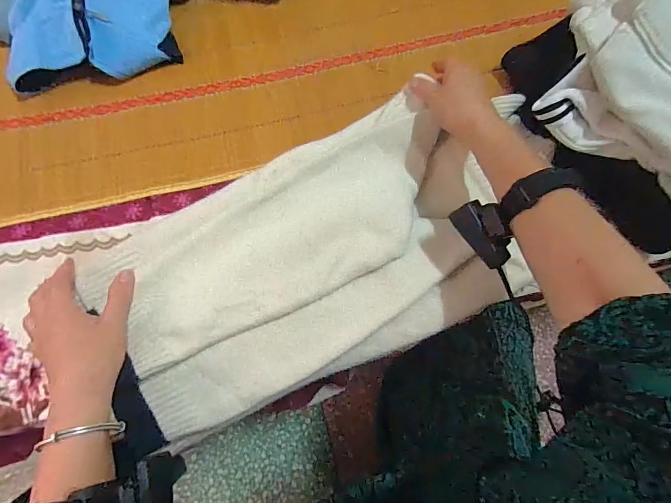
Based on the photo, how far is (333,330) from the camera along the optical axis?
0.428 m

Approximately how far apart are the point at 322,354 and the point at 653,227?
430 mm

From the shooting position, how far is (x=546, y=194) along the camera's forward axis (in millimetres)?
319

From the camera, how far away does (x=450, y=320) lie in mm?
432

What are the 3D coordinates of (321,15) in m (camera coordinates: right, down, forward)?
(-0.022, -0.365, 0.584)

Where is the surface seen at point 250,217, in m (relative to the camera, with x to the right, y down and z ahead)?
(-0.098, -0.039, 0.437)

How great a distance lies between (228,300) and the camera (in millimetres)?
408

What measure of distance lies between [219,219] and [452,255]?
271 mm

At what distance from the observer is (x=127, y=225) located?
466mm

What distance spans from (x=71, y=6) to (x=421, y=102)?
480mm

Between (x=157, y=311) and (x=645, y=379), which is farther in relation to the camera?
(x=157, y=311)

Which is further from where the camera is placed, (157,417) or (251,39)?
(251,39)

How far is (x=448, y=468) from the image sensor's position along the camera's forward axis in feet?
1.396

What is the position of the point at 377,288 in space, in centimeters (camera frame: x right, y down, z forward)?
(4.7, 4.1, 42.5)

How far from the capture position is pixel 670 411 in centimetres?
20.4

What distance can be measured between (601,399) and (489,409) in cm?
21.7

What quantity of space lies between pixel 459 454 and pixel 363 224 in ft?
0.930

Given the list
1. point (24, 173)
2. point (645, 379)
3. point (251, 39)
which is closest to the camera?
point (645, 379)

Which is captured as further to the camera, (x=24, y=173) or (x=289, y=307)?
(x=24, y=173)

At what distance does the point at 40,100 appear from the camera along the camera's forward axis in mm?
522

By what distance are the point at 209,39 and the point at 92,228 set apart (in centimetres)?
32.5

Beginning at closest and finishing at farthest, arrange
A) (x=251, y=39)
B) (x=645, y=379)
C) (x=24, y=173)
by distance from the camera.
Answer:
(x=645, y=379)
(x=24, y=173)
(x=251, y=39)

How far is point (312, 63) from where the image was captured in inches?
22.09
